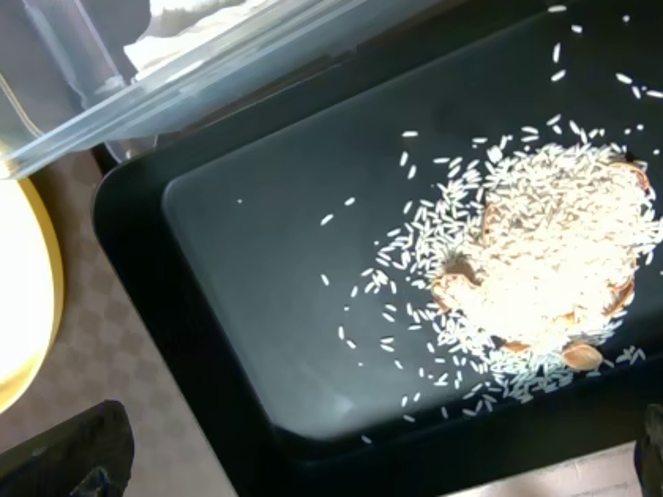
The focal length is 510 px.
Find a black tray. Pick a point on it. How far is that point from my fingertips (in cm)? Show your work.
Where the fingertips would meet: pixel (376, 449), depth ~ 9.5 cm
Black tray: pixel (218, 257), depth ~ 25.3 cm
Ahead = object depth - fingertip depth = 25.3 - 9.5 = 15.8 cm
Right of the fingertips ~ -7.8 cm
Down from the fingertips ~ -3.7 cm
Total distance = sqrt(ahead**2 + right**2 + down**2) = sqrt(15.8**2 + (-7.8)**2 + (-3.7)**2) = 18.0 cm
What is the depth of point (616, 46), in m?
0.213
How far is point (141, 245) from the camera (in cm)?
23.4
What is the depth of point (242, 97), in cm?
21.5
